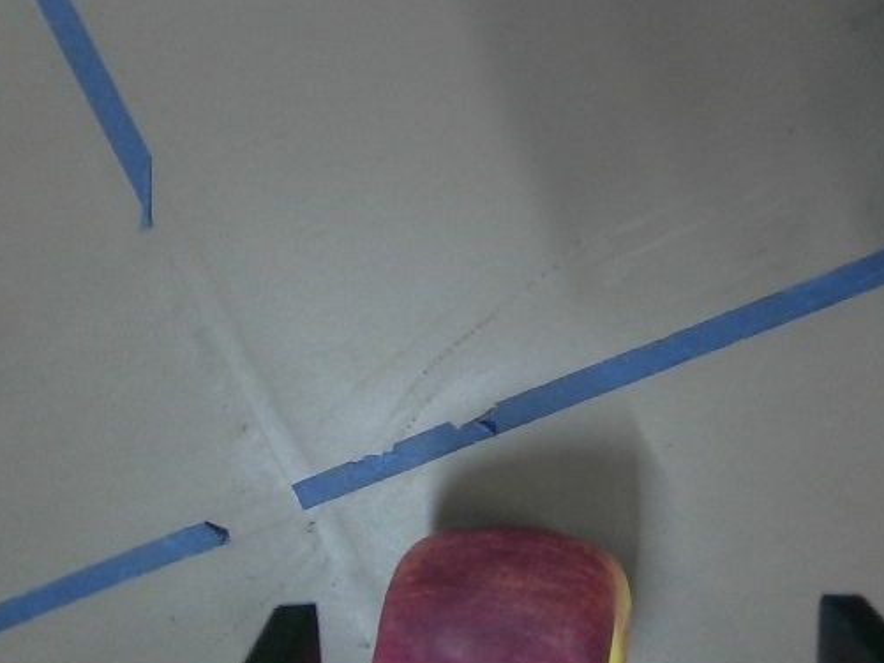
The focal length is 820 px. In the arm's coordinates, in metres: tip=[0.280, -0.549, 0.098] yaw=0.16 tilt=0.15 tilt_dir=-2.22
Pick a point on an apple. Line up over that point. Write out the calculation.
Apple: pixel (505, 621)
Spot straight below the gripper: (576, 444)
Gap right in the picture ≈ -0.017 m
Gap up in the picture ≈ -0.032 m
Picture right, in the arm's axes = (cos(yaw), sin(yaw)) = (cos(0.16), sin(0.16)) = (0.987, 0.159)
Picture up, in the arm's axes = (-sin(yaw), cos(yaw)) = (-0.159, 0.987)
Move = gap right × picture right + gap up × picture up = -0.017 × (0.987, 0.159) + (-0.032) × (-0.159, 0.987) = (-0.012, -0.034) m
Goal = tip + move = (0.280, -0.549) + (-0.012, -0.034) = (0.268, -0.583) m
Distance to move = √((-0.012)² + (-0.034)²) = 0.036 m
Already lined up (within 0.02 m)? 0.036 ≥ 0.02, so no
